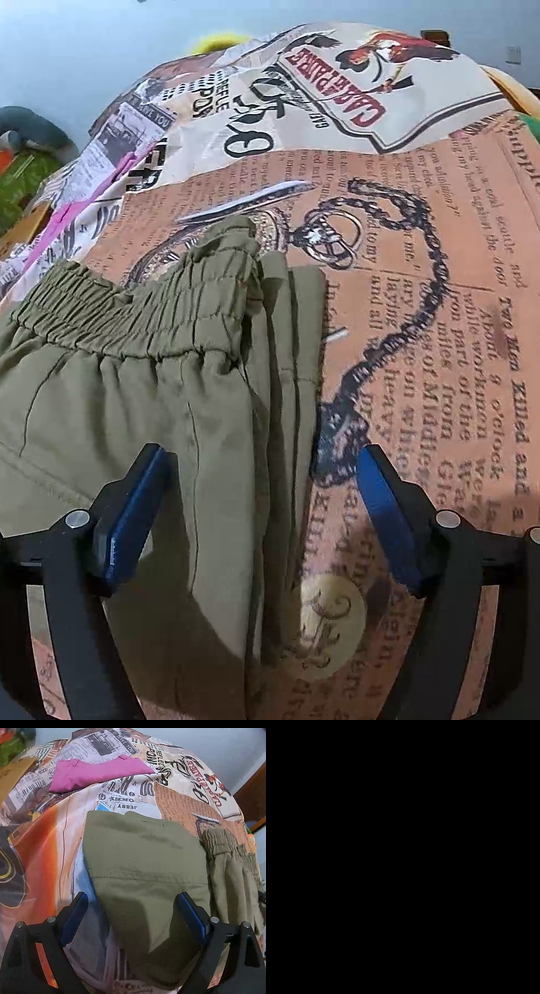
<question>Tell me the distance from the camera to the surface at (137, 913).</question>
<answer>3.9 inches</answer>
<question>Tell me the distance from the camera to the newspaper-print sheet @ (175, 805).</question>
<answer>9.9 inches</answer>
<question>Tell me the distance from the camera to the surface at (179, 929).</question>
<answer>3.8 inches</answer>
